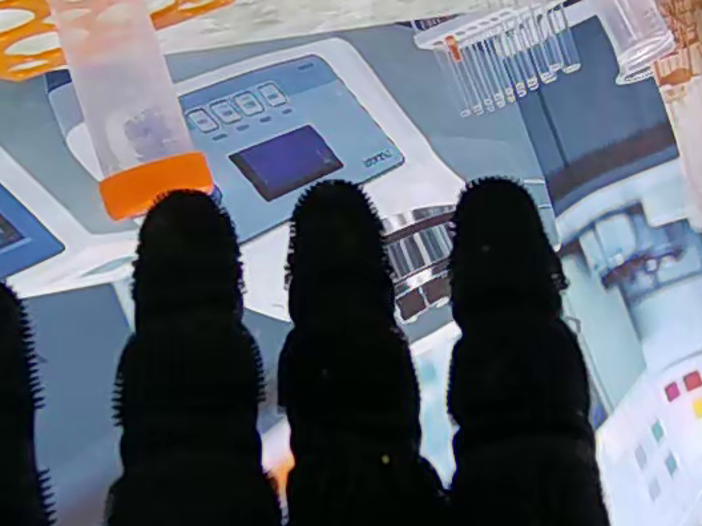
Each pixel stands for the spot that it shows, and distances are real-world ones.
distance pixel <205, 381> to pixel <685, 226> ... 1.467 m
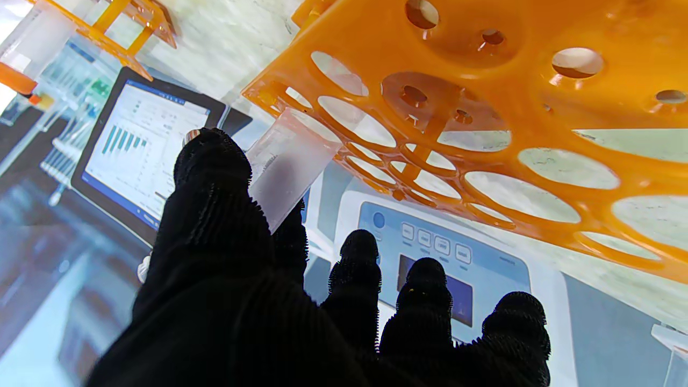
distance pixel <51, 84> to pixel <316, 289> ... 1.036 m
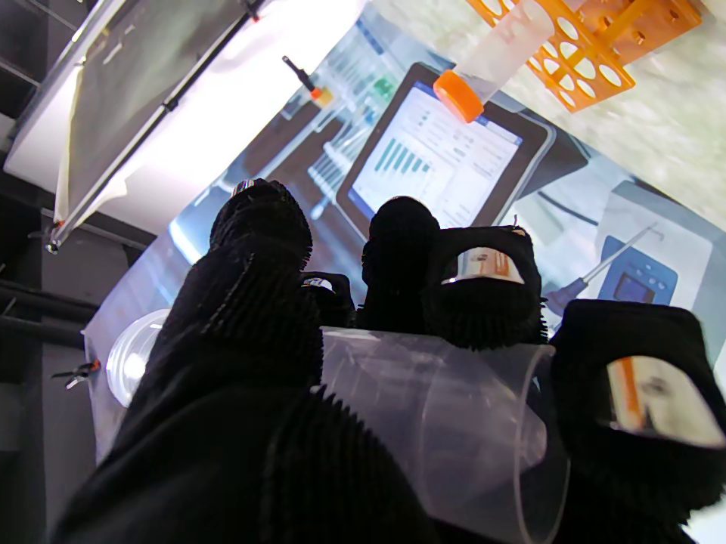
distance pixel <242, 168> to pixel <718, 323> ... 1.029 m
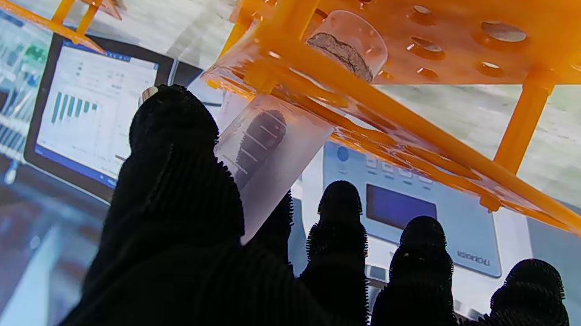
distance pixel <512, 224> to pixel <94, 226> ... 0.868 m
